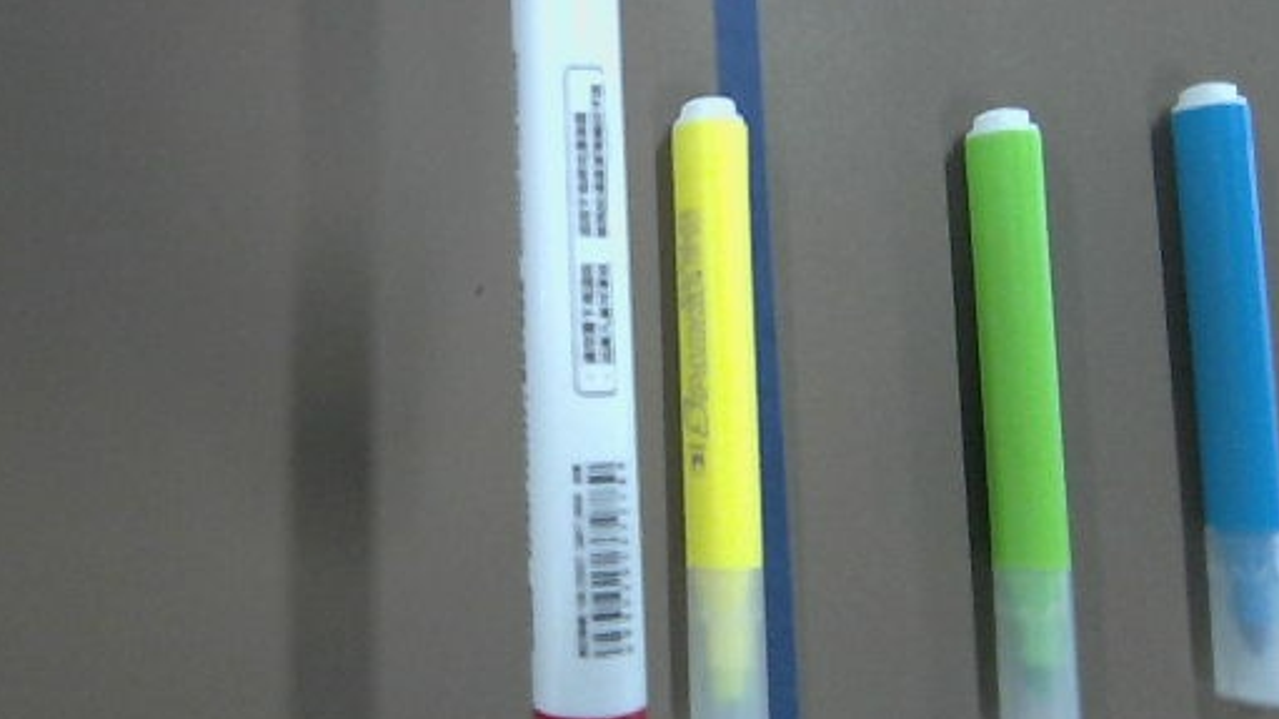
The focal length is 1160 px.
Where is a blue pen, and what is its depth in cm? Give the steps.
Pixel: (1215, 154)
Endpoints: (1211, 83), (1259, 705)
Size in the image = sqrt((1259 - 1211)**2 + (705 - 83)**2) = 624 px
Physical size ~ 13.5 cm
Distance = focal length * physical size / size in the image = 1160 * 13.5 / 624 = 25.1 cm
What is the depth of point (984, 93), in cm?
26.5
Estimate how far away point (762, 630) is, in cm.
23.2
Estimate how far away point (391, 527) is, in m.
0.238
